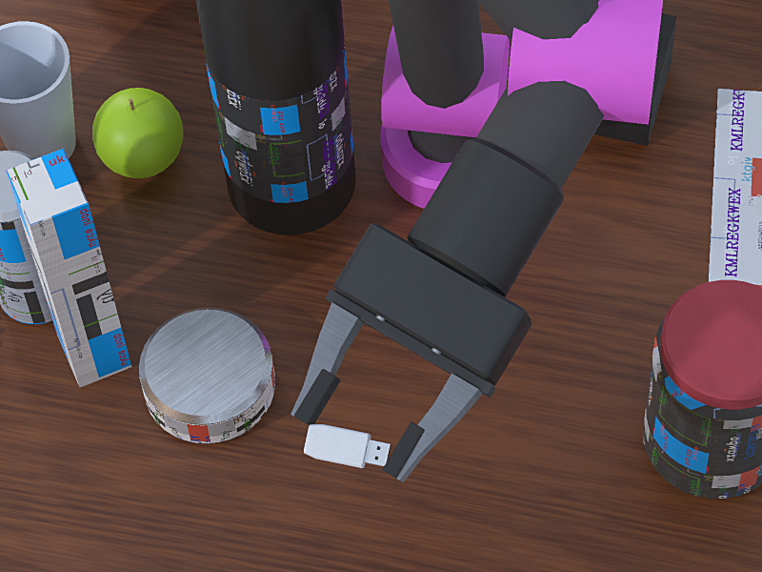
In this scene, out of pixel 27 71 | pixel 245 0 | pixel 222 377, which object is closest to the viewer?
pixel 245 0

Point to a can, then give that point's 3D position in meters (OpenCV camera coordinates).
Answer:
[207, 375], at (-0.110, 0.056, 1.474)

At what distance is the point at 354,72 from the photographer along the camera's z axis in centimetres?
163.4

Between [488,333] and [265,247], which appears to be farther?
[265,247]

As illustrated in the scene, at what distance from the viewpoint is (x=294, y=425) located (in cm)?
149.3

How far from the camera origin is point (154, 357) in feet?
4.863

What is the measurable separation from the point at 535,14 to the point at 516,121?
0.183ft

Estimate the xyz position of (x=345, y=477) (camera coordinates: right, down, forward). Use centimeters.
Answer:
(-2.3, 12.1, 147.3)

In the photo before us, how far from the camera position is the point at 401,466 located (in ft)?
3.934

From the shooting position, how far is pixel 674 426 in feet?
4.572

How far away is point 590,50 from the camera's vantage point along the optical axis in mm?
1195

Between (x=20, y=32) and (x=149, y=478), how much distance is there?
0.314 m

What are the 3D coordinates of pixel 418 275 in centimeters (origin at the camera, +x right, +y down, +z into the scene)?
(1.9, -0.6, 120.1)

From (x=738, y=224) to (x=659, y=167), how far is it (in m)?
0.069

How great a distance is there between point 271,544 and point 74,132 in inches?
13.28

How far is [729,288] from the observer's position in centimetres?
138.2

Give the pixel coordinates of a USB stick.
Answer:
(345, 446)

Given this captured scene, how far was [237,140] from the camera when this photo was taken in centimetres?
148.7

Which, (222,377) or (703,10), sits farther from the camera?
(703,10)
